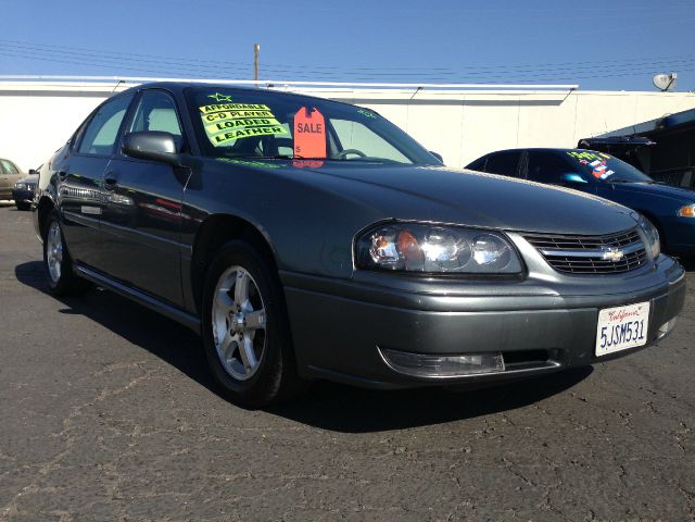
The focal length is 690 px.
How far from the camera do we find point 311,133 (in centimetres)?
390

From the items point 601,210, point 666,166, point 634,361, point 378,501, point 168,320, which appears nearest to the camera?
point 378,501

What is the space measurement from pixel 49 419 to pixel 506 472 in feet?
6.21

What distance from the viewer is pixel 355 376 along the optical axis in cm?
258

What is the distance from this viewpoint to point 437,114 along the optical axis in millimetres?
20719

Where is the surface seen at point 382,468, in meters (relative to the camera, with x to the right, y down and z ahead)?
(0.13, 0.75, 2.50)

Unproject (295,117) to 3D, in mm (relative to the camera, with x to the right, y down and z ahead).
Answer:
(-294, -813, 3936)

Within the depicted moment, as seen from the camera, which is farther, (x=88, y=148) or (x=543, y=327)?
(x=88, y=148)

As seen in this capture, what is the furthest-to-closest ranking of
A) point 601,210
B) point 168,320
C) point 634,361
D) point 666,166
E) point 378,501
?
point 666,166 > point 168,320 > point 634,361 > point 601,210 > point 378,501

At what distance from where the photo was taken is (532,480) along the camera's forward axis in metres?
2.43

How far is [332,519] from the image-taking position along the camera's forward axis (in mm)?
2146

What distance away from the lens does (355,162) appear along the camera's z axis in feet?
11.9

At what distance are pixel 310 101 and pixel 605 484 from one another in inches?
109

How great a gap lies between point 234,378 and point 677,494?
1827mm

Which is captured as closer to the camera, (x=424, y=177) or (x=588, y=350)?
(x=588, y=350)

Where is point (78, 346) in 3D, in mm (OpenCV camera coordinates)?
(-1592, 505, 4094)

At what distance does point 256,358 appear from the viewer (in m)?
3.04

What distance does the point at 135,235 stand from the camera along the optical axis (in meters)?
3.84

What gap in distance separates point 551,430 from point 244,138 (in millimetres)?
2064

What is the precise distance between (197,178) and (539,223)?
1.64m

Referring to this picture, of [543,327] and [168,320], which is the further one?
[168,320]

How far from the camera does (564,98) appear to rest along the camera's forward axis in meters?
20.1

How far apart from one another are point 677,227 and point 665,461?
5085mm
